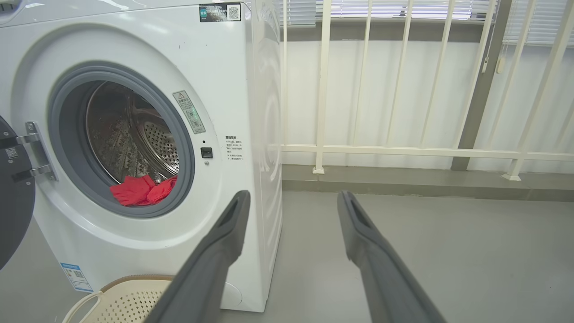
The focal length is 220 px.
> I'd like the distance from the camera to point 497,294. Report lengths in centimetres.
57.1 cm
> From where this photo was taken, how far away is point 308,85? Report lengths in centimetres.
113.4 cm
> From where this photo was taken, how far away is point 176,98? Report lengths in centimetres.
39.2 cm
